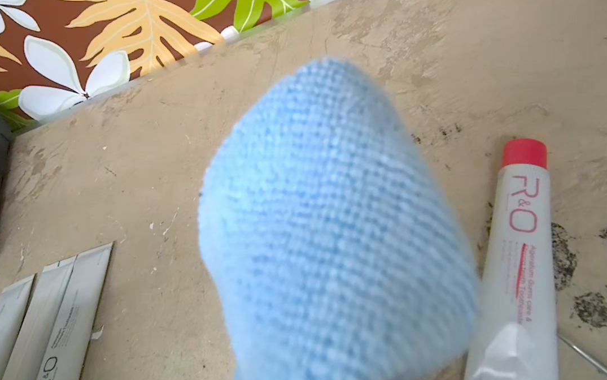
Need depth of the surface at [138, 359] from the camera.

approximately 33.6 centimetres

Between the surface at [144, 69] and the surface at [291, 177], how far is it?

approximately 58.8 centimetres

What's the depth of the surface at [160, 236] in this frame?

approximately 39.2 centimetres

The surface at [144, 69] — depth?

approximately 57.1 centimetres

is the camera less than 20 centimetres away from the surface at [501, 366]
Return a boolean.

false

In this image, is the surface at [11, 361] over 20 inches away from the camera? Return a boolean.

false

